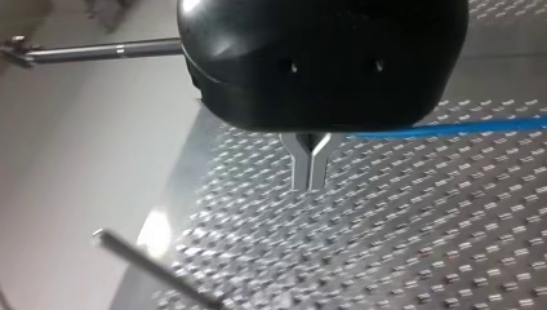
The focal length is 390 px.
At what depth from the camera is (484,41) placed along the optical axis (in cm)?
44.5

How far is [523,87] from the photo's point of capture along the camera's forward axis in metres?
0.395

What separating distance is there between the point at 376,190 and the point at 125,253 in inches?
9.13

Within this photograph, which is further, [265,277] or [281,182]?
[281,182]

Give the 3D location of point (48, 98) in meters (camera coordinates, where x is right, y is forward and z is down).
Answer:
(-1.094, 1.875, -0.326)

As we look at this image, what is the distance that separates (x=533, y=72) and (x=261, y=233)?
32.2 centimetres

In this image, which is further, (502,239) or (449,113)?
(449,113)

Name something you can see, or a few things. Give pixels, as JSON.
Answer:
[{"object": "rounded black housing", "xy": [323, 58]}]

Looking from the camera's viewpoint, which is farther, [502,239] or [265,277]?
[265,277]

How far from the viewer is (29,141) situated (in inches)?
67.89

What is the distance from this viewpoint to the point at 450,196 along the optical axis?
353mm

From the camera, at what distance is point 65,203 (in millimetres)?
1425

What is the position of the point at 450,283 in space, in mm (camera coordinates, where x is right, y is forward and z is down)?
(137, 312, 92)

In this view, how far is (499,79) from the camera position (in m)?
0.410

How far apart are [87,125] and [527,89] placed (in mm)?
1619

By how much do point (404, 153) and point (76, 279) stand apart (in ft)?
3.820

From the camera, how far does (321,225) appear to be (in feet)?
1.233

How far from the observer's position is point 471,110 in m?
0.399
